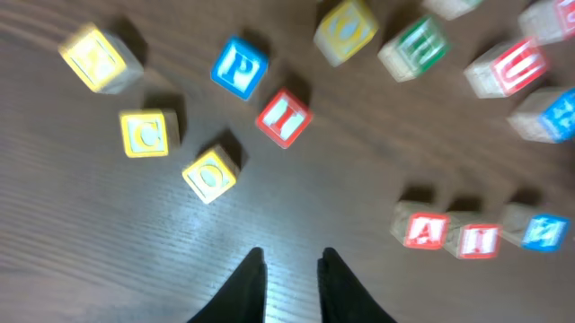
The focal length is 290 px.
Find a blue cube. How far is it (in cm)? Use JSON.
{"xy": [240, 67], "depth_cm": 19.9}
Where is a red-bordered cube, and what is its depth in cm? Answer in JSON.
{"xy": [284, 119], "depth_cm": 20.8}
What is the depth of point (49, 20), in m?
0.212
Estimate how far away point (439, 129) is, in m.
0.249
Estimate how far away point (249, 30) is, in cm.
22.3
